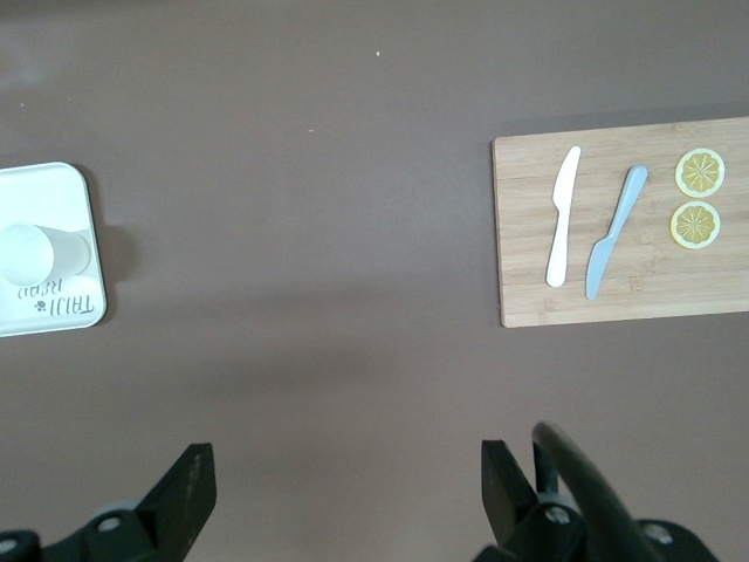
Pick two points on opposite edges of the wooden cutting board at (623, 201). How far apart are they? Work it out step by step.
Real span: about 23.6 cm
Edges: (618, 128), (631, 317)
Span in the image = sqrt((631 - 618)^2 + (317 - 128)^2) = 189 px
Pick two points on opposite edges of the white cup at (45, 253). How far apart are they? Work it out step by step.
Real span: about 6.4 cm
Edges: (45, 227), (45, 281)
Span in the image = 281 - 227 = 54 px
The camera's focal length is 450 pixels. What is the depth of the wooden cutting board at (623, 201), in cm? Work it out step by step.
Depth = focal length * real span / span in the image = 450 * 23.6 / 189 = 56.2 cm
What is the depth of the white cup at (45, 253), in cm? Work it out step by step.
Depth = focal length * real span / span in the image = 450 * 6.4 / 54 = 53.3 cm
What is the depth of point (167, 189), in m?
0.593
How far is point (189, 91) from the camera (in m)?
0.580
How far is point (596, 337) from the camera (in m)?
0.586
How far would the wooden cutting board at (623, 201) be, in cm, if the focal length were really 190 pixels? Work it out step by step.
Depth = focal length * real span / span in the image = 190 * 23.6 / 189 = 23.7 cm
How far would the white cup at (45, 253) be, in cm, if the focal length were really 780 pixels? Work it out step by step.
Depth = focal length * real span / span in the image = 780 * 6.4 / 54 = 92.4 cm
